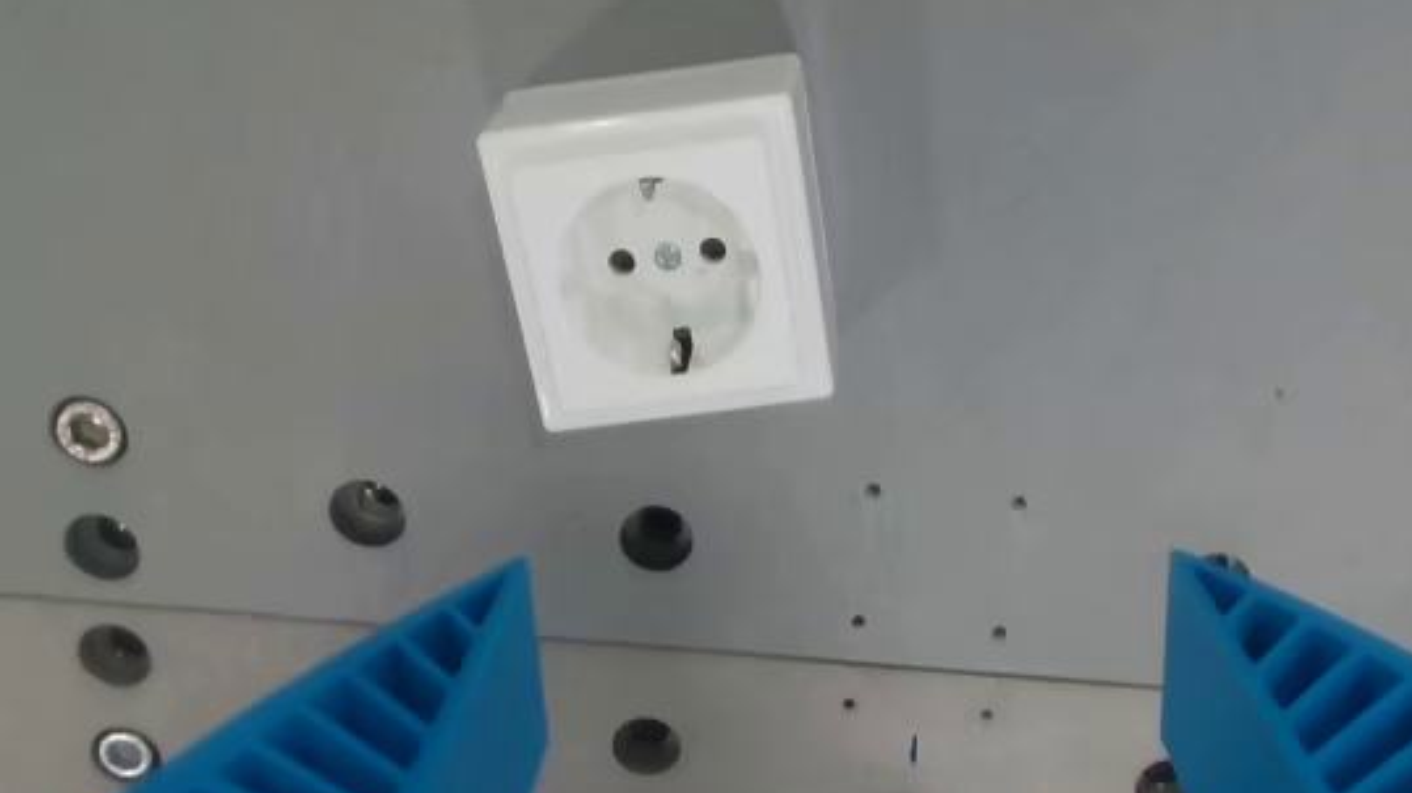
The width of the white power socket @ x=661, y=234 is 6.3cm.
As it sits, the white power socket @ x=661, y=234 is 5.0cm tall.
